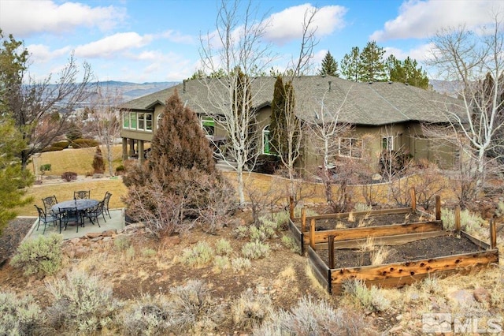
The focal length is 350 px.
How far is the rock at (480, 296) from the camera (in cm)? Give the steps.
Opposite edges: (473, 295), (490, 295)
Real span ≈ 26.7 cm
Apparent span = 490 − 473 = 17 px
Distance = focal length × real span / apparent span = 350 × 26.7 / 17 = 549.7 cm
